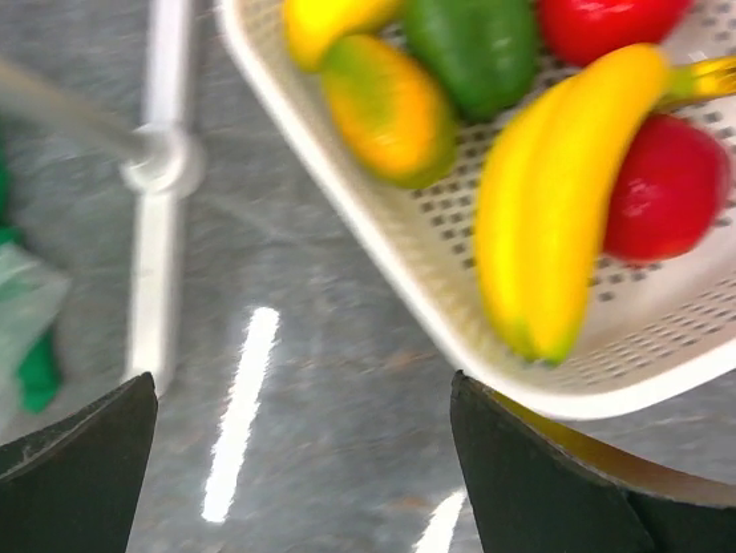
est. distance the banana at 554,162 to the white basket at 660,326 (cm) ... 12.5
lens-to-banana at 554,162 distance (cm) ... 24.7
the banana at 554,162 major axis length (cm) ... 14.7
